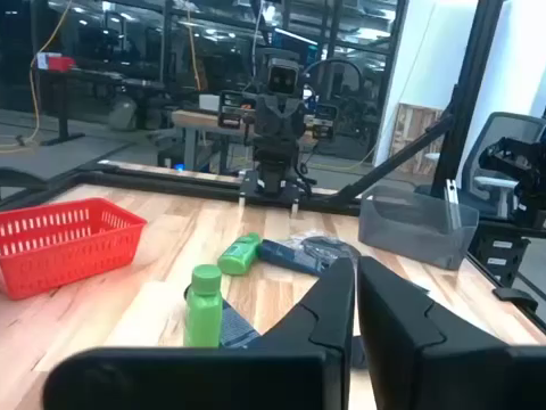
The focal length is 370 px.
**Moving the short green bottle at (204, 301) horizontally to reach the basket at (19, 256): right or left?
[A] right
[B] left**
[B] left

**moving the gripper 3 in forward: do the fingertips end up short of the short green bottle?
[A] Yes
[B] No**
[A] Yes

